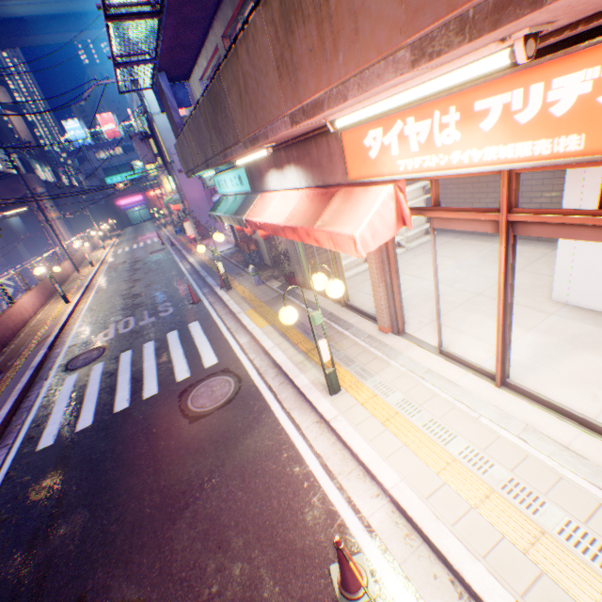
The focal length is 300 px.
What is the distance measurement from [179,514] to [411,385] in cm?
406

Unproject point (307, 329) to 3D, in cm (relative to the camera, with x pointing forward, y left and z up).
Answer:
(759, -15, -72)

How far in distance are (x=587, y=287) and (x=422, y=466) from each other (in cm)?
465

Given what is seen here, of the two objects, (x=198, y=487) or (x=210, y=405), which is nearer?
(x=198, y=487)

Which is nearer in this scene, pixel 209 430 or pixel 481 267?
pixel 209 430

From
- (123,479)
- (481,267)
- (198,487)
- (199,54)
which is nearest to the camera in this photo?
(198,487)

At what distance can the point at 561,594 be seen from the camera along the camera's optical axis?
8.52ft

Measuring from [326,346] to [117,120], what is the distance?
76665 millimetres

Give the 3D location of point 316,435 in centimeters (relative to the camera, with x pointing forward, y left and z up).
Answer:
(491, -25, -220)

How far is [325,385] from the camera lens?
5.63m

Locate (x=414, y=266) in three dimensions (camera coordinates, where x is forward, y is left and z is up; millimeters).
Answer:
(9328, -3513, 1064)

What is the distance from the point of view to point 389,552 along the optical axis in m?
3.32

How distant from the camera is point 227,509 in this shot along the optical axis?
4215mm

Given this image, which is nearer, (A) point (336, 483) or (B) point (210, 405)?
(A) point (336, 483)

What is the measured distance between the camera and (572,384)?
4359 millimetres

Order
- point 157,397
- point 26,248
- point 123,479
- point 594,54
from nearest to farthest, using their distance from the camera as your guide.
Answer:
point 594,54
point 123,479
point 157,397
point 26,248

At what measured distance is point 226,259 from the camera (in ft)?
53.4

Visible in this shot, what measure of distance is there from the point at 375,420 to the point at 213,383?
3915mm

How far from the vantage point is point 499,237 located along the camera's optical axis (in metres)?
3.64

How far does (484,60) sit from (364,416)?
14.5 ft

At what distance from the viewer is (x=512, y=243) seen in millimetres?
3641

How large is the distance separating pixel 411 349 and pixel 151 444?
530 centimetres

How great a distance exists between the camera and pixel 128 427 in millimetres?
6301
